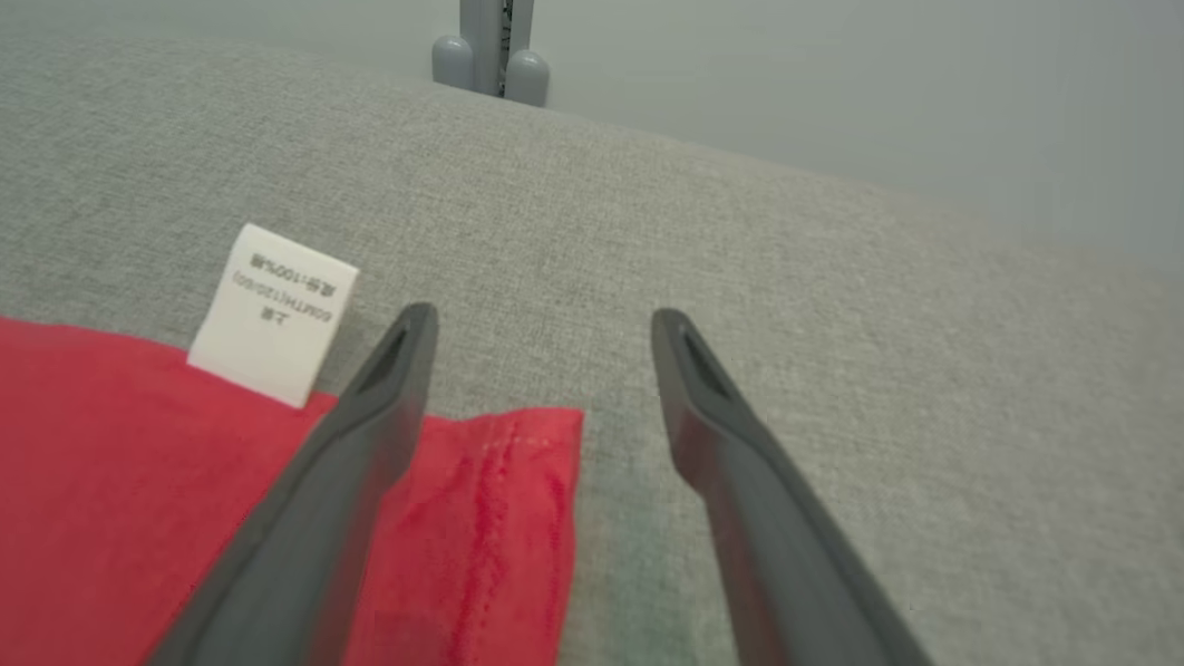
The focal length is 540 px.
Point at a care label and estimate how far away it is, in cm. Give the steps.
Pixel: (275, 311)
Endpoints: (243, 386), (302, 245)
Apparent span = sqrt((302 - 243)^2 + (386 - 245)^2) = 153 px
Real span ≈ 3.1 cm
Distance from the camera = focal length * real span / apparent span = 540 * 3.1 / 153 = 10.9 cm
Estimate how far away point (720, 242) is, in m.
0.178
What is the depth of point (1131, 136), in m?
0.415
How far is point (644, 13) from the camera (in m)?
0.442
